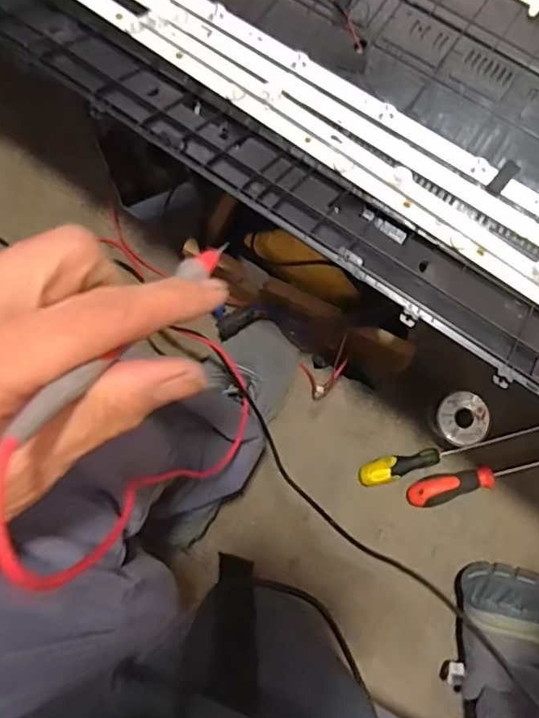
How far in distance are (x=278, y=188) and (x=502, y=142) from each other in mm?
179

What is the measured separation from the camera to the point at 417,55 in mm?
399

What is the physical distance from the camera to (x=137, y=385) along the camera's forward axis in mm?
192

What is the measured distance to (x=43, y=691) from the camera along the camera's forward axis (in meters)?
0.332

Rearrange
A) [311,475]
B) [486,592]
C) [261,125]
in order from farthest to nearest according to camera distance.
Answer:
[311,475], [486,592], [261,125]

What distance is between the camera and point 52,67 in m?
0.416

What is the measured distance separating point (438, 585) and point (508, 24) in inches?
23.69

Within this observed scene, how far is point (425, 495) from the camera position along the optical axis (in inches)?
26.10

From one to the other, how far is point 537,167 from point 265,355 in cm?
38.5

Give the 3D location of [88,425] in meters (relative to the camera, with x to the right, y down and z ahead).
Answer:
(-0.053, 0.017, 0.193)

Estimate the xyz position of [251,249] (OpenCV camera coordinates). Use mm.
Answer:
(-16, -127, 612)

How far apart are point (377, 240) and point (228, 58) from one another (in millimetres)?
201

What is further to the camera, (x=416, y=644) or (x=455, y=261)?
(x=416, y=644)

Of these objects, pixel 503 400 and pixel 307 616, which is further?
pixel 503 400

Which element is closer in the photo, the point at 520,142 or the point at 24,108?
the point at 520,142

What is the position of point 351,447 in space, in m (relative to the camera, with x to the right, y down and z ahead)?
(0.108, 0.100, 0.707)

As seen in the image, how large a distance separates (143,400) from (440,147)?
316mm

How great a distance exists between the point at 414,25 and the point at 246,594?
46.5cm

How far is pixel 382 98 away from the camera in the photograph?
40.3 cm

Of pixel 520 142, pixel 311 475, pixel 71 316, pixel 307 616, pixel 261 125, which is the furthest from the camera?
pixel 311 475

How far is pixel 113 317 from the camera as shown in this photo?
0.613ft

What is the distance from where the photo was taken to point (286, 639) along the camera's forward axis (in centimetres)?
45.4

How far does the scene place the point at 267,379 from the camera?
66.3 cm
